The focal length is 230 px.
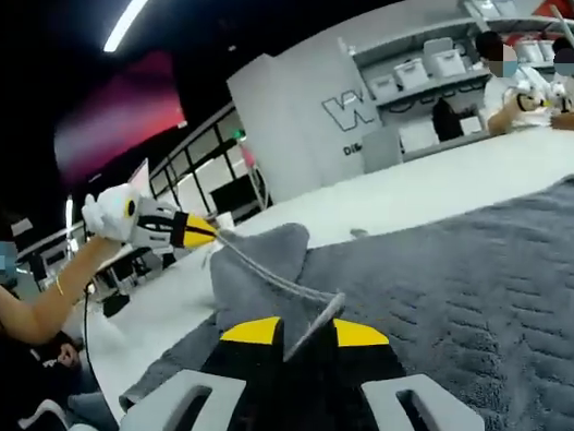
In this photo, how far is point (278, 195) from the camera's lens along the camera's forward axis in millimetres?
3050

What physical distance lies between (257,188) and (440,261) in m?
2.81

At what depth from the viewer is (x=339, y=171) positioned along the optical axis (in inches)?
105.56

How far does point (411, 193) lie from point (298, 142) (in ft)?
8.04

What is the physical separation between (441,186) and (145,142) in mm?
886

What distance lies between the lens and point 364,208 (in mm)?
514

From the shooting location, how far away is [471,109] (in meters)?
1.71

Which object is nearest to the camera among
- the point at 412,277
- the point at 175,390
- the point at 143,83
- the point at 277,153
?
the point at 175,390

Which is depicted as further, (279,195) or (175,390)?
(279,195)

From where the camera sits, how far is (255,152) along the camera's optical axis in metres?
3.01

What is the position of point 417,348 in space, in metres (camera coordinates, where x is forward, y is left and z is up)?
(0.108, -0.080, -0.083)

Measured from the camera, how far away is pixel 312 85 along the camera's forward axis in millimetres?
2505

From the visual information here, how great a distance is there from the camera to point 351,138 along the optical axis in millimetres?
2513

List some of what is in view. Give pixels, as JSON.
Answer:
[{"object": "towel", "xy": [502, 282]}]

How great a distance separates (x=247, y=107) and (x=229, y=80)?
57.2cm

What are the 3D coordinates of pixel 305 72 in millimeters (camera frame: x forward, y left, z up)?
(2482, -215, 1787)

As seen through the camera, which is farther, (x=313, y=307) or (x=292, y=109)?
(x=292, y=109)

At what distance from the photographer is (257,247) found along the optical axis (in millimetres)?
312
